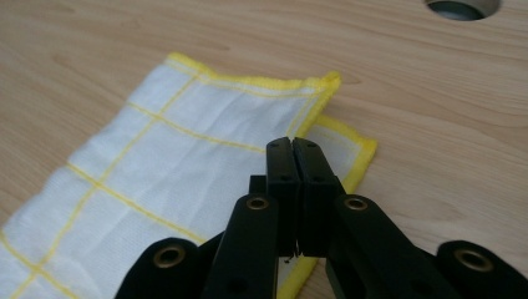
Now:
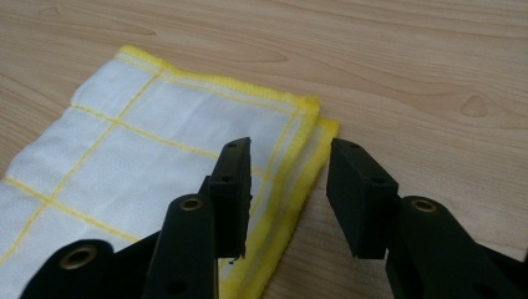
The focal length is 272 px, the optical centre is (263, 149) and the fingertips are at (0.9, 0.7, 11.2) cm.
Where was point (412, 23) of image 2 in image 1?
[492, 51]
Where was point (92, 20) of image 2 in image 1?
[169, 33]
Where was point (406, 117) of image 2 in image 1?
[488, 149]
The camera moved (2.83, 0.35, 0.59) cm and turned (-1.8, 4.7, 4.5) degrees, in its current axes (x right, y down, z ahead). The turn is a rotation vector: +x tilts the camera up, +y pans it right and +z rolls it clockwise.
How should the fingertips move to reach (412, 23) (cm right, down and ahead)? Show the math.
Match in image 1: (492, 51)
Lens distortion: small
With the camera's turn undone = (492, 51) rotated by (1.8, -4.7, -4.5) degrees = (451, 32)
Parallax in x = 451 - 412 = 39 px
Pixels from centre = 451 - 263 = 188 px
Depth = (focal length * move right - pixels from centre * move ahead) / parallax = (272 * 2.83 - 188 * 0.59) / 39 = (769.76 - 110.92) / 39 = 658.84 / 39 = 16.9 cm
Right of the camera: about 9.4 cm
Down from the camera: about -7.9 cm
From the fingertips = (right, down, depth) - fingertips = (9.4, -7.9, 16.9) - (0.9, 0.7, 11.2) = (8.5, -8.6, 5.7) cm
Would the fingertips close on that exact spot? no
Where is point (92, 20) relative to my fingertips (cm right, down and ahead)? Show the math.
Match in image 1: (169, 33)
Lens distortion: small
With the camera's turn undone = (169, 33) rotated by (1.8, -4.7, -4.5) degrees = (132, 28)
Parallax in x = 132 - 92 = 40 px
Pixels from centre = 132 - 263 = -131 px
Depth = (focal length * move right - pixels from centre * move ahead) / parallax = (272 * 2.83 - (-131) * 0.59) / 40 = (769.76 - (-77.29)) / 40 = 847.05 / 40 = 21.2 cm
Right of the camera: about -13.5 cm
Down from the camera: about -10.2 cm
From the fingertips = (right, down, depth) - fingertips = (-13.5, -10.2, 21.2) - (0.9, 0.7, 11.2) = (-14.4, -10.9, 10.0) cm
Would the fingertips close on that exact spot? no
